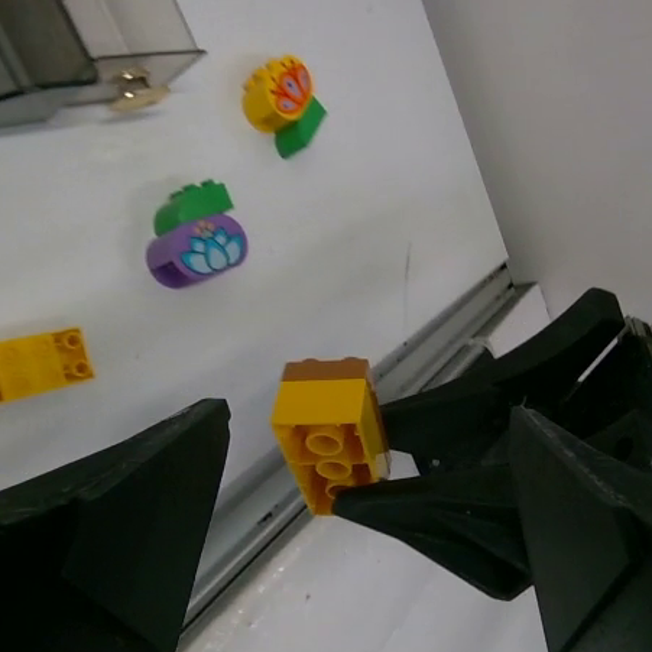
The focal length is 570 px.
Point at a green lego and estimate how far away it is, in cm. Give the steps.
Position in the image: (192, 203)
Endpoints: (155, 217), (227, 190)
Apparent size = √((227 - 155)² + (217 - 190)²) = 77 px
Actual size ≈ 5.1 cm
Distance = focal length · actual size / apparent size = 570 · 5.1 / 77 = 37.8 cm
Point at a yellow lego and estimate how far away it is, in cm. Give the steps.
Position in the image: (22, 367)
Endpoints: (16, 339), (30, 395)
Apparent size = √((30 - 16)² + (395 - 339)²) = 58 px
Actual size ≈ 3.0 cm
Distance = focal length · actual size / apparent size = 570 · 3.0 / 58 = 29.5 cm
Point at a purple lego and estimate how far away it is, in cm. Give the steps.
Position in the image: (203, 249)
Endpoints: (151, 271), (243, 230)
Apparent size = √((243 - 151)² + (271 - 230)²) = 101 px
Actual size ≈ 6.9 cm
Distance = focal length · actual size / apparent size = 570 · 6.9 / 101 = 38.9 cm
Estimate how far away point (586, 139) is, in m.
0.713
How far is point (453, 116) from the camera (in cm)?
72.3
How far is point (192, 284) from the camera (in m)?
0.400
